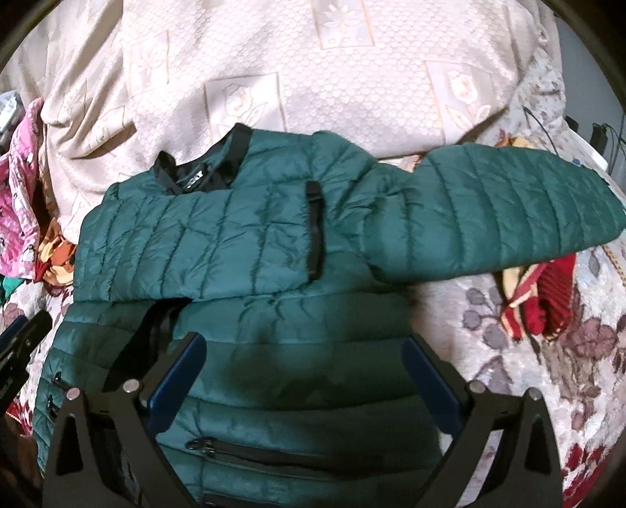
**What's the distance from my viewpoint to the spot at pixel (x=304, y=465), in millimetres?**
104 millimetres.

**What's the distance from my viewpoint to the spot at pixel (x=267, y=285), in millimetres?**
202 millimetres.

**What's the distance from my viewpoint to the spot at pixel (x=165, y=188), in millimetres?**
301 millimetres.

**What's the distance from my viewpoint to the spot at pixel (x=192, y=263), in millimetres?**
219 millimetres.

